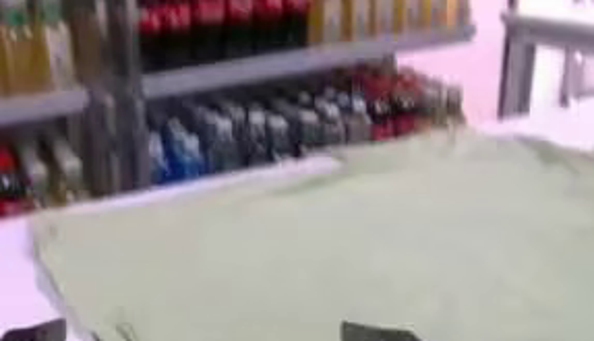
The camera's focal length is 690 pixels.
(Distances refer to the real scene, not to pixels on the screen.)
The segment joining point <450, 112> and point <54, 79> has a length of 72.2 cm.
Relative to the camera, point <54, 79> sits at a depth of 95.7 cm.
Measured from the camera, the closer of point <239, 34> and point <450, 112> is point <239, 34>.
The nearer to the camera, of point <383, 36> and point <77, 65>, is point <77, 65>.
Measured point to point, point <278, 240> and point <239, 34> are 66.8 cm apart.
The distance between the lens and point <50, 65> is 95.5 cm.
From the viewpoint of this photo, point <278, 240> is 51.2 cm away.
